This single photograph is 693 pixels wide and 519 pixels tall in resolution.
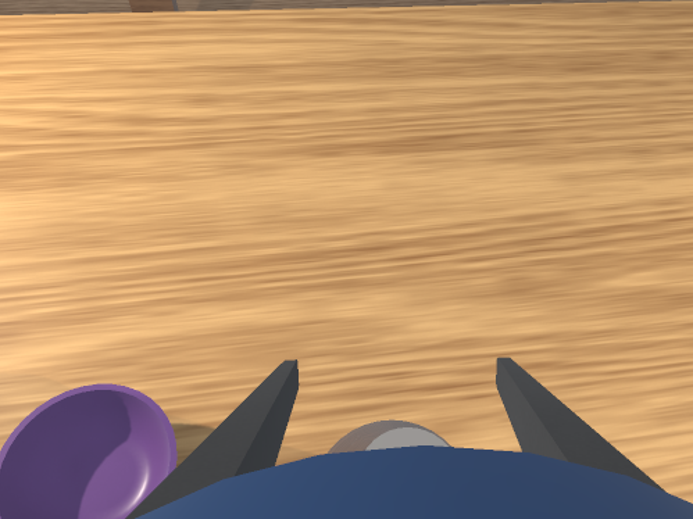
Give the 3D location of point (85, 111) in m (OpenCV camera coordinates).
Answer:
(-0.179, -0.101, 0.404)

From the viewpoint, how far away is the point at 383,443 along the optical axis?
6.22 inches

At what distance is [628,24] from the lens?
1.588ft

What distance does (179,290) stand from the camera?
13.11 inches

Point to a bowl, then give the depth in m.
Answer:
(78, 471), 0.276 m

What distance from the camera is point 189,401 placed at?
0.30 m

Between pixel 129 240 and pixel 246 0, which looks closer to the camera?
pixel 129 240

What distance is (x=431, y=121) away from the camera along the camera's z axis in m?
0.41

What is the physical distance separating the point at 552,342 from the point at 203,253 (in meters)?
0.21

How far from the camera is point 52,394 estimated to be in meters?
0.30

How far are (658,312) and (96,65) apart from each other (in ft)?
1.39

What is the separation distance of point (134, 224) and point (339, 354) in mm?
152

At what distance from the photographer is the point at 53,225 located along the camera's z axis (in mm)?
354

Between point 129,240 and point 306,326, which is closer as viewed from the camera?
point 306,326

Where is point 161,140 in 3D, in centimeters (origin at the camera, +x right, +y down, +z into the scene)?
(-12.4, -8.0, 39.3)

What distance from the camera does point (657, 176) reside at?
39.3cm

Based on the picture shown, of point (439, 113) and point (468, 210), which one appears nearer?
point (468, 210)

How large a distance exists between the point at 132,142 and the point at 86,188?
0.04m
